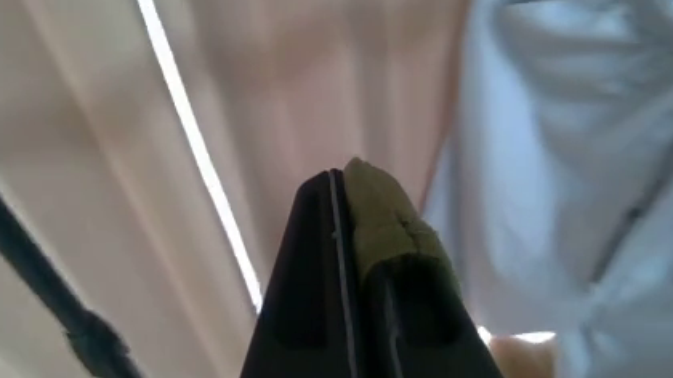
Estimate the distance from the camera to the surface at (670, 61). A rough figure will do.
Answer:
roughly 367 mm
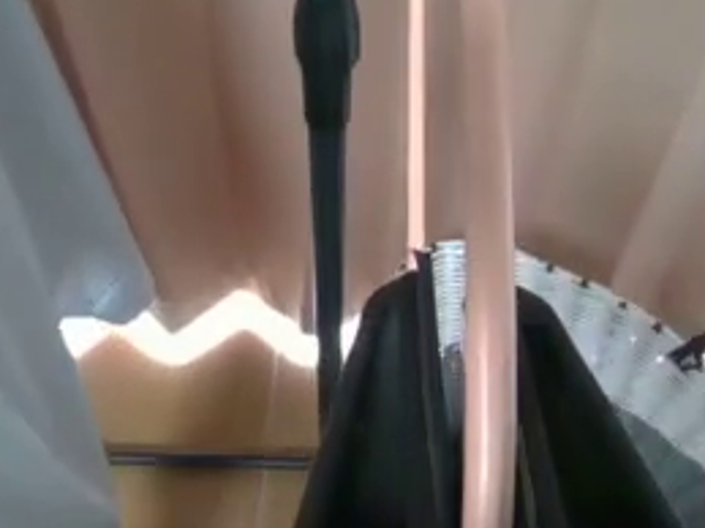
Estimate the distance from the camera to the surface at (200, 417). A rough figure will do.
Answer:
roughly 1104 mm
